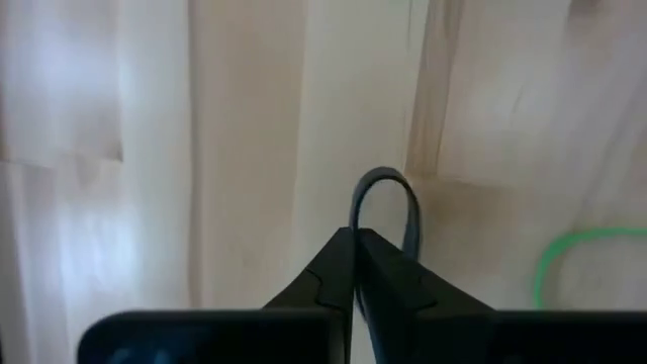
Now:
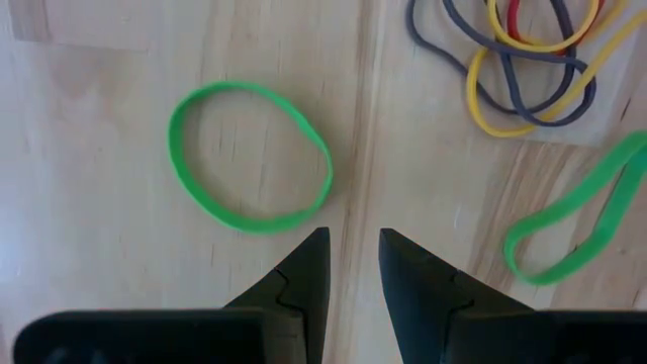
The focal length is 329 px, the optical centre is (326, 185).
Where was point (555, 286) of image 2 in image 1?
out of view
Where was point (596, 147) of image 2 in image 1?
out of view
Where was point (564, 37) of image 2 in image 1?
out of view
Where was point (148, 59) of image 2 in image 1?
[526, 198]
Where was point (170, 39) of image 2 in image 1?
[555, 182]
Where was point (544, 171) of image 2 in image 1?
out of view
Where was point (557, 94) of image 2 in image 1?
out of view
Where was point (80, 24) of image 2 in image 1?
[467, 166]
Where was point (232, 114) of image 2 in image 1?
[607, 257]
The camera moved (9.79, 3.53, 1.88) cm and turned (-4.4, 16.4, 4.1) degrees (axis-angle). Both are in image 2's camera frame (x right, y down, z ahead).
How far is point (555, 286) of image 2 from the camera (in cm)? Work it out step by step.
Match in image 1: out of view, so can't triangulate
Depth by eye ≈ 14.5 cm
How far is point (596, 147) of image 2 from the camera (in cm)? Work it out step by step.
Match in image 1: out of view, so can't triangulate
Depth by eye ≈ 12.9 cm
